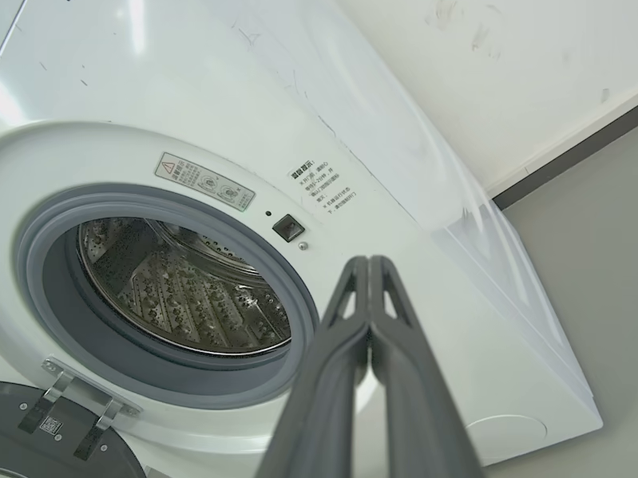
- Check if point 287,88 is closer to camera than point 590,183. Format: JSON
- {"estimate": true}
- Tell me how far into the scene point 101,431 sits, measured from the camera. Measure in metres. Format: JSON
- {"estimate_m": 0.553}
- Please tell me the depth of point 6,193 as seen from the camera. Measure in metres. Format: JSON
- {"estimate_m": 0.396}
